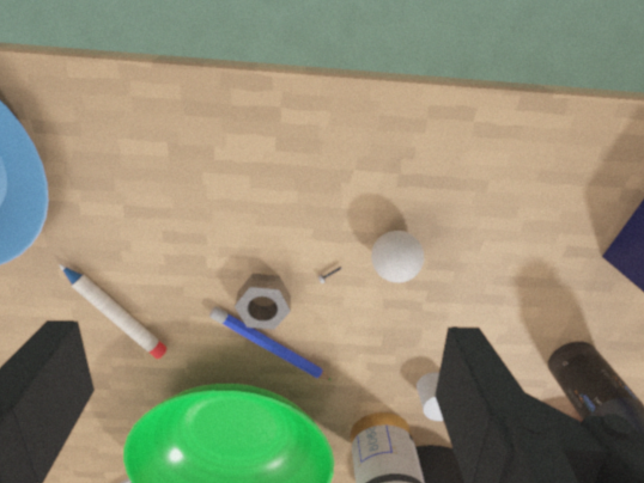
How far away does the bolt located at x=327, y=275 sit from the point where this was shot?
~14 in
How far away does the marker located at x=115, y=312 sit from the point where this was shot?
~14 in
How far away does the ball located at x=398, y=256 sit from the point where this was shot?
~13 in
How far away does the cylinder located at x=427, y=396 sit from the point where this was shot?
~16 in
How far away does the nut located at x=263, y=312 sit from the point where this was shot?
~15 in
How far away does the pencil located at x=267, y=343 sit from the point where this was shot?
~15 in
